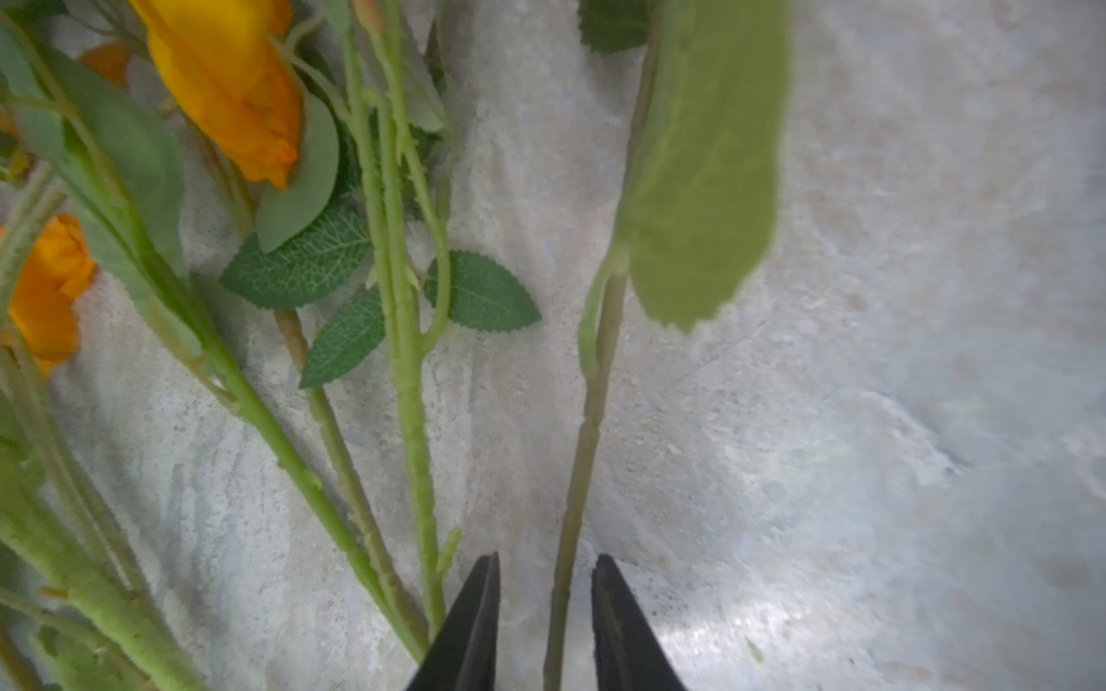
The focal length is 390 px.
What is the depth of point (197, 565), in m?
0.14
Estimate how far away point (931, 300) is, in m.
0.09
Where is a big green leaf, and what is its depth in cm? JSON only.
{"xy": [351, 334], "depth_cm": 10.6}
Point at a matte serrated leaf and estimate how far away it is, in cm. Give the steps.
Location: (489, 298)
Endpoints: (451, 291), (527, 291)
Span in pixels = 527 - 451 = 76 px
Physical span ≈ 2.0 cm
Distance from the camera = focal length · physical span / span in pixels = 390 · 2.0 / 76 = 10.3 cm
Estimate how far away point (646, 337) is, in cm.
10.2
